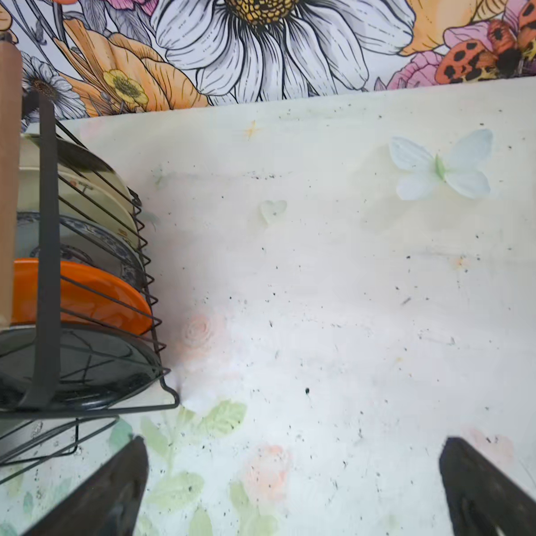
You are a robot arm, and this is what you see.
Q1. A hand reaching in from which edge of the photo is less likely to knock the orange plate at (111,289), left or right?
a: left
b: right
A1. b

Q2. Turning the photo upside down by spinning it 180 degrees, on which side would the black plate at (114,386) appear, right or left?
a: right
b: left
A2. a

